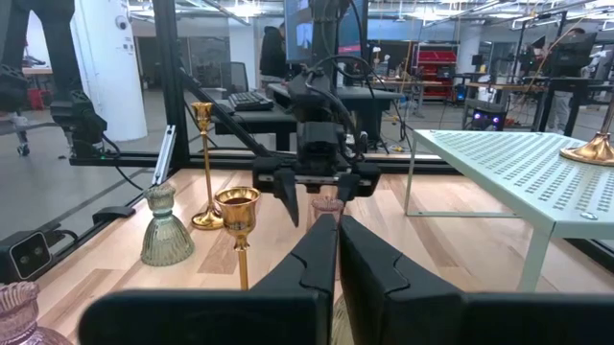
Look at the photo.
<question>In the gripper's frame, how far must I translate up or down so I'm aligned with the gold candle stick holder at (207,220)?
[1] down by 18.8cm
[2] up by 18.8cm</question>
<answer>1</answer>
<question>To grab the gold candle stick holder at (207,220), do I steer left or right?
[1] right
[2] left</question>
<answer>2</answer>
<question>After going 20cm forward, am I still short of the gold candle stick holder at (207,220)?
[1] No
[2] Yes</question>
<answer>2</answer>
